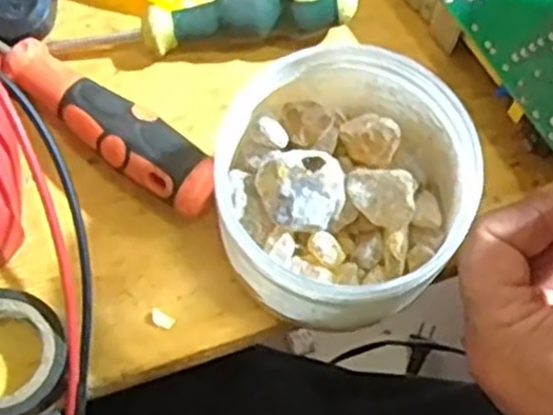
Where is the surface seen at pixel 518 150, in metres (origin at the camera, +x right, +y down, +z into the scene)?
(0.096, -0.023, 0.318)

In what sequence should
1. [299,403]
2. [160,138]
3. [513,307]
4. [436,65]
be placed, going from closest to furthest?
[513,307] → [160,138] → [436,65] → [299,403]

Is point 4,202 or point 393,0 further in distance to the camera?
point 393,0

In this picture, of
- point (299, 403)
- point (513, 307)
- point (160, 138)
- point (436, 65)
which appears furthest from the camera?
point (299, 403)

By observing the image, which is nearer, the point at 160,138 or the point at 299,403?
the point at 160,138

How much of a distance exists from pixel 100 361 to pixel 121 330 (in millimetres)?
13

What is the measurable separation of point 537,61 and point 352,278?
107mm

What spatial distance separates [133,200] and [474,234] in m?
0.128

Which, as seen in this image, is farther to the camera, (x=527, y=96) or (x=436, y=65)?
(x=436, y=65)

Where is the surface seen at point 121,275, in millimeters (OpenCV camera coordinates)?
(-58, 26, 298)

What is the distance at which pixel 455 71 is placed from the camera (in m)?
0.331

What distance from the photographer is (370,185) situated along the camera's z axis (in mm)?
275

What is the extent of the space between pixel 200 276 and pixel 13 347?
7.3cm

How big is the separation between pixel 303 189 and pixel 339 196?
1.4 cm

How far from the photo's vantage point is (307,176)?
272 mm

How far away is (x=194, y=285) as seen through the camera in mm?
297

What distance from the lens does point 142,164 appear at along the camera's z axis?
0.286 m

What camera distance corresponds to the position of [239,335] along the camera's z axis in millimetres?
291

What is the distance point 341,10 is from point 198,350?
0.144 metres

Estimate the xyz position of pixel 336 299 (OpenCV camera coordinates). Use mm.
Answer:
(18, 28, 243)

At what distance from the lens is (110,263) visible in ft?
0.981

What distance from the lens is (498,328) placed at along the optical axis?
259 mm

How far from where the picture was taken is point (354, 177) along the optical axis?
27.8 centimetres
